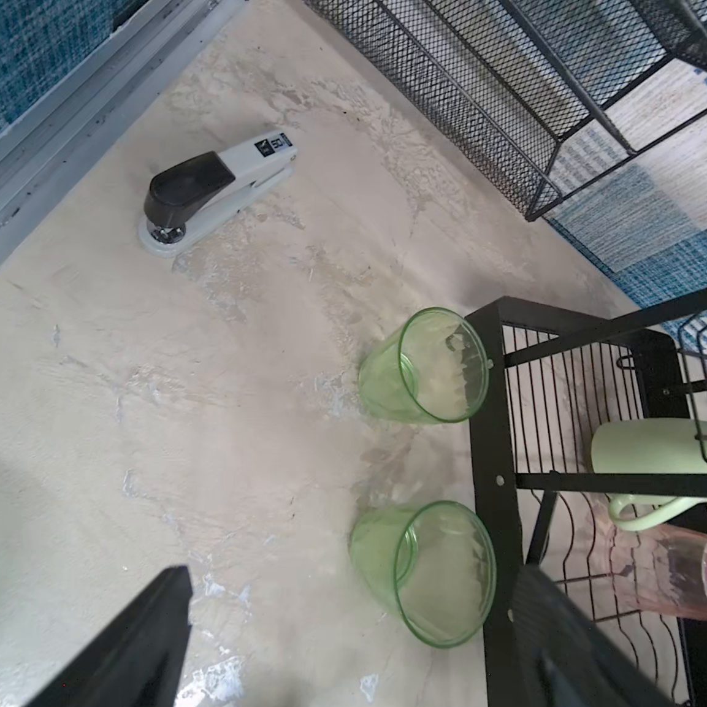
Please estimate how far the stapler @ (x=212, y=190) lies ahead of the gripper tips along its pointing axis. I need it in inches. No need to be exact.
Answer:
10 inches more.
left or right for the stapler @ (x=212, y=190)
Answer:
Left for the stapler @ (x=212, y=190).
